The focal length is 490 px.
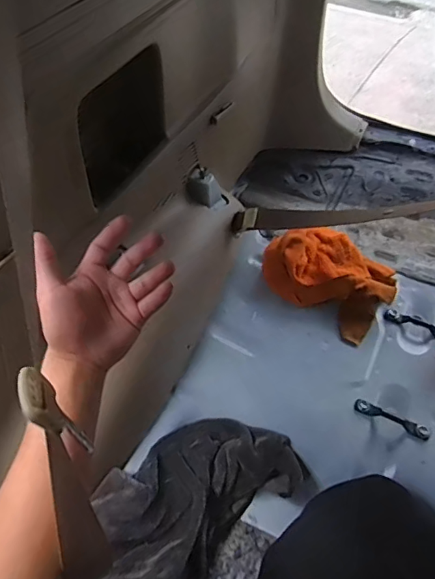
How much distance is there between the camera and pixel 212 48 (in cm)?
82.9

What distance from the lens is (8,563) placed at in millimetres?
351

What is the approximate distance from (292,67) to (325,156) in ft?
0.815

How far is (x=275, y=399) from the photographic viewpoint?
88.2 cm

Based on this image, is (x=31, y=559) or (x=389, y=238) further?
(x=389, y=238)

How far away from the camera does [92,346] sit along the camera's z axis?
449 mm

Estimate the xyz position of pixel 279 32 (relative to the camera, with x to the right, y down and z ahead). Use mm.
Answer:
(132, -557, 1042)

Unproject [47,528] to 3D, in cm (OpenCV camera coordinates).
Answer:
(-12.8, 17.9, 36.9)

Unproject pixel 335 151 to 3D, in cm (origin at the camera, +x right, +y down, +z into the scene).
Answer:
(30.5, -36.4, 127.8)

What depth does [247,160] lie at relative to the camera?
1.196 metres

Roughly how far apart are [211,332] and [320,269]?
9.67 inches

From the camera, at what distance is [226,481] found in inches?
32.31

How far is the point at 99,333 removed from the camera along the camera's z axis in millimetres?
455

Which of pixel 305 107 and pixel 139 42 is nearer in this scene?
pixel 139 42

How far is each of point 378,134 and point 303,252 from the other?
0.515 meters

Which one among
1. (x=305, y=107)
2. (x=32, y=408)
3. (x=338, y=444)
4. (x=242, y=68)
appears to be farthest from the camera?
(x=305, y=107)

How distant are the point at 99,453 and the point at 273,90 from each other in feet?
2.835

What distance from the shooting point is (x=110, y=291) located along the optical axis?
1.589 ft

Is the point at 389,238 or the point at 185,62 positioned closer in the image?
the point at 185,62

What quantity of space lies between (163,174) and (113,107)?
189mm

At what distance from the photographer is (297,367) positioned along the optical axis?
2.962 ft

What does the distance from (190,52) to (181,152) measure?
0.571 ft

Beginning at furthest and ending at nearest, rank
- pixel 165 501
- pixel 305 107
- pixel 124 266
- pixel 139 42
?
pixel 305 107
pixel 165 501
pixel 139 42
pixel 124 266
